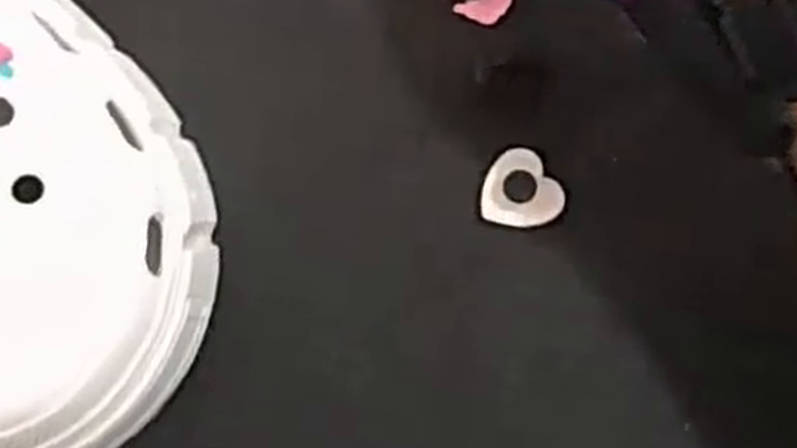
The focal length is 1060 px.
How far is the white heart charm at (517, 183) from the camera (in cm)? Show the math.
Edge pixels: (478, 194), (566, 194)
Physical size ≈ 3.1 cm
Size in the image = 566 − 478 = 88 px
Depth = focal length × physical size ÷ size in the image = 1060 × 3.1 ÷ 88 = 37.3 cm
